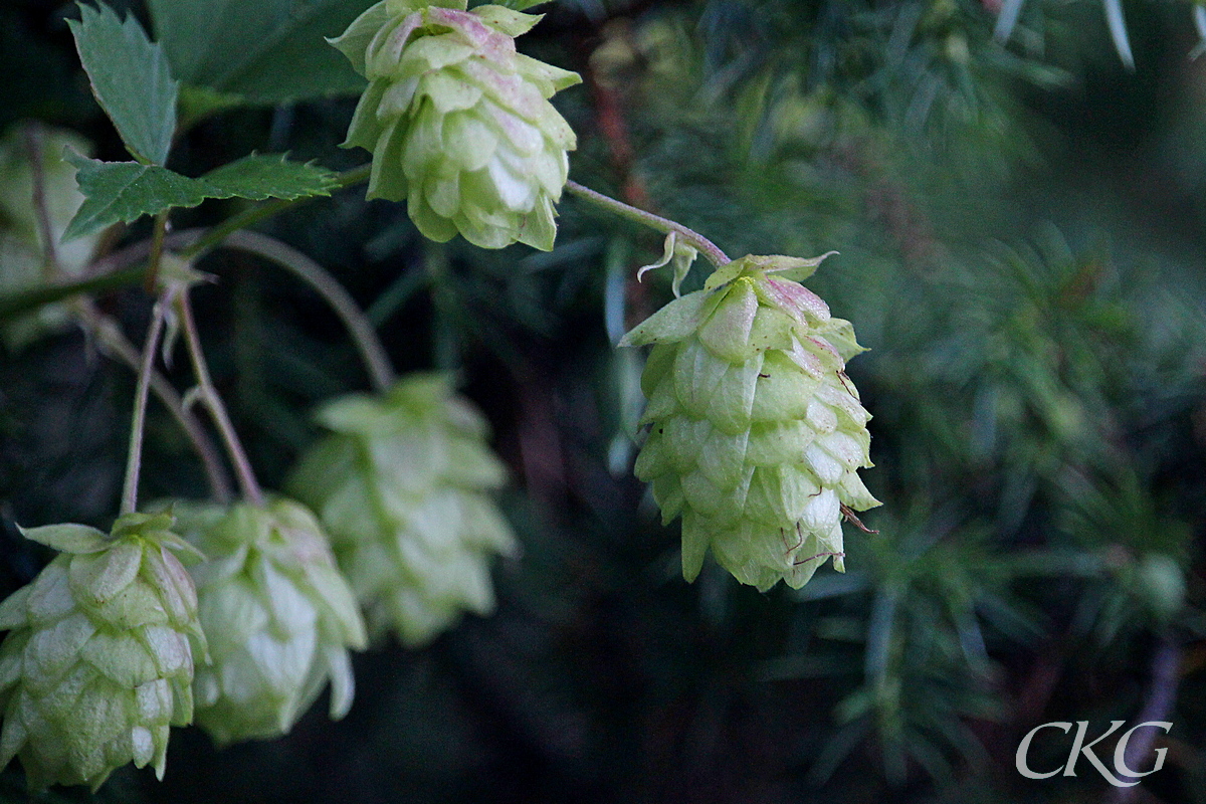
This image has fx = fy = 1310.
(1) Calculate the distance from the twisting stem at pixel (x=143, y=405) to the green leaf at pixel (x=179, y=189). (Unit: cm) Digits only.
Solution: 3.0
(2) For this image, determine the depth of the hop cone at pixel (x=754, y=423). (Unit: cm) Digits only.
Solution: 15.2
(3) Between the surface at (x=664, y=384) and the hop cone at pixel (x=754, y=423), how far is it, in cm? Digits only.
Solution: 1.2
